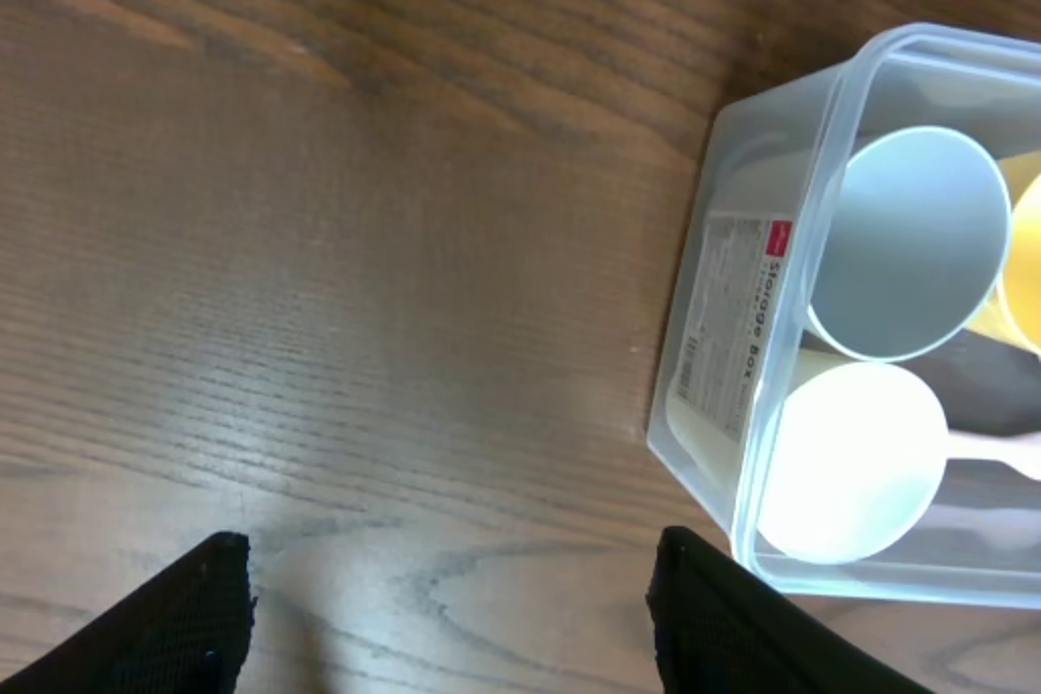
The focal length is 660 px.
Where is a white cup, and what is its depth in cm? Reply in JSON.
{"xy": [920, 231], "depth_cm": 23.6}
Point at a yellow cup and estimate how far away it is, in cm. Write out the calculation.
Position in the image: (1027, 318)
Opposite edges: (1023, 156), (1023, 347)
Span in the image = 347 − 156 = 191 px
Real span ≈ 6.6 cm
Distance from the camera = focal length × real span ÷ span in the image = 660 × 6.6 ÷ 191 = 22.8 cm
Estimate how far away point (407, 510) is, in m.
0.306
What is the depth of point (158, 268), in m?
0.268
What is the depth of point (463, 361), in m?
0.294
